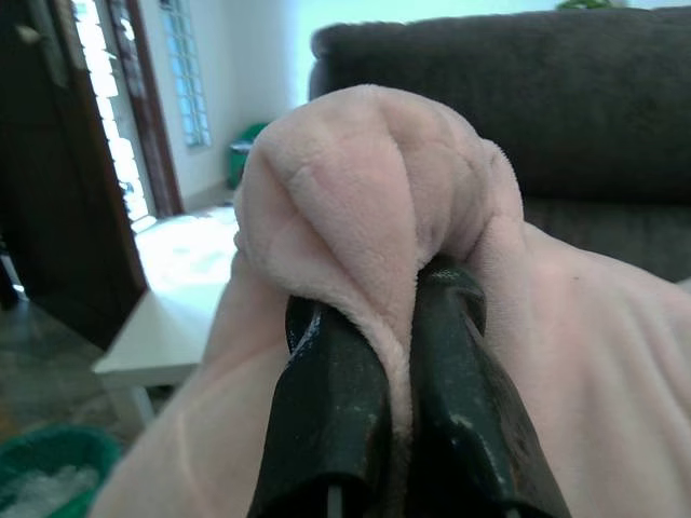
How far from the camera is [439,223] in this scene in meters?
0.079

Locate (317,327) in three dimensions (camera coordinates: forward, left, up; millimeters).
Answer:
(65, 4, -11)

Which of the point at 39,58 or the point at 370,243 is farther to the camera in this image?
the point at 39,58

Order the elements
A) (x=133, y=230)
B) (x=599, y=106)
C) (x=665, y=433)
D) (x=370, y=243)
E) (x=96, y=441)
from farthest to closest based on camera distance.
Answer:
(x=133, y=230)
(x=96, y=441)
(x=599, y=106)
(x=665, y=433)
(x=370, y=243)

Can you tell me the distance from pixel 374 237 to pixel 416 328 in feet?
0.049

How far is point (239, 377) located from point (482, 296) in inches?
2.42

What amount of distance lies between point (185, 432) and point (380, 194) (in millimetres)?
73

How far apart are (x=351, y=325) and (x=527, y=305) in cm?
5.6

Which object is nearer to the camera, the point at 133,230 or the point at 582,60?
the point at 582,60

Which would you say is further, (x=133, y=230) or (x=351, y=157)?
(x=133, y=230)

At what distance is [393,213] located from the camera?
0.228 feet

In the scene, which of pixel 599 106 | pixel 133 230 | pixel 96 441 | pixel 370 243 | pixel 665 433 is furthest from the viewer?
pixel 133 230

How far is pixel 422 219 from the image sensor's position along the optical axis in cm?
7.7

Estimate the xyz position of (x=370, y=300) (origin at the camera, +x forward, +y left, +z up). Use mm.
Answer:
(66, -3, -7)

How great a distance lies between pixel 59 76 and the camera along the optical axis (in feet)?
3.041

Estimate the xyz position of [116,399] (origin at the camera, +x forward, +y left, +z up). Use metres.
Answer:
(0.882, 0.470, -0.295)

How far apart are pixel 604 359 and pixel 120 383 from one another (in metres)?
0.946

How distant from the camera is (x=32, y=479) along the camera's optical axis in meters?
0.819

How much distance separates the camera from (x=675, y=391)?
0.330 feet

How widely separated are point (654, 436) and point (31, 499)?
40.47 inches

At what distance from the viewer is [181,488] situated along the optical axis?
0.091 metres

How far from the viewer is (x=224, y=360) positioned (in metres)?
0.110

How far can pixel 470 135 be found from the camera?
0.308 ft
